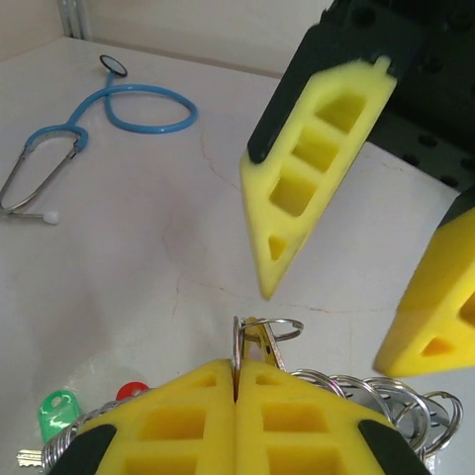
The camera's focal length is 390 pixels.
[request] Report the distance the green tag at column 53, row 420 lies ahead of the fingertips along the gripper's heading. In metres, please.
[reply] 0.080 m
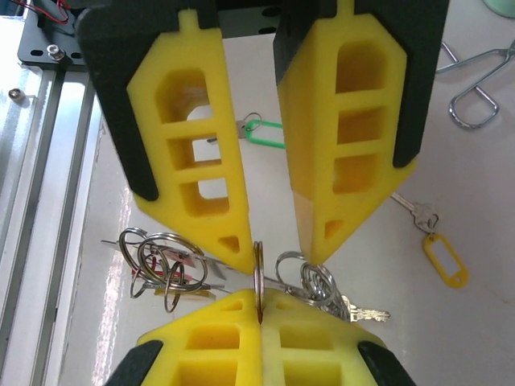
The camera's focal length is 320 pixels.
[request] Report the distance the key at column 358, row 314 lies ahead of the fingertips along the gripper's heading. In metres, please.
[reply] 0.112 m
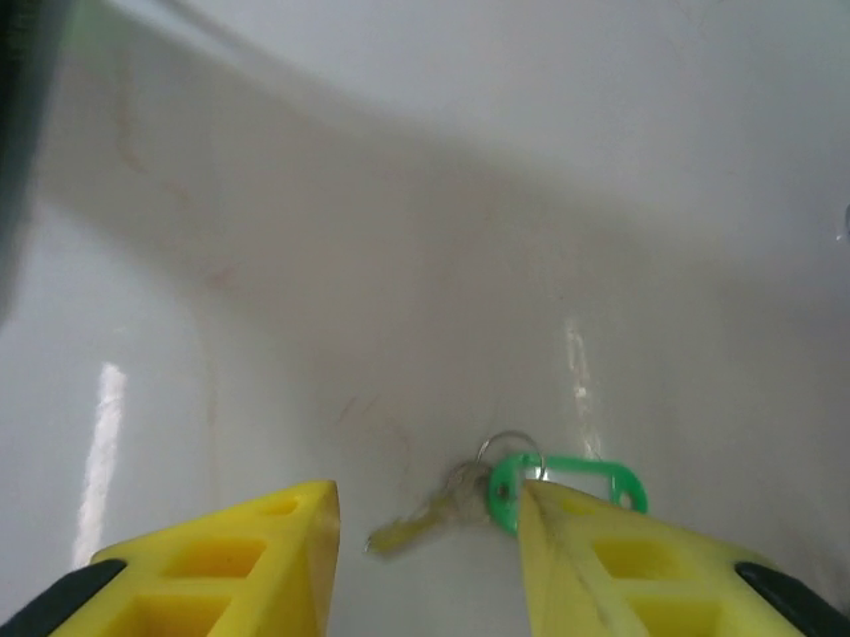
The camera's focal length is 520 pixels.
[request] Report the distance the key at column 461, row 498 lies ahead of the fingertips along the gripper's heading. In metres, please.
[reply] 0.035 m
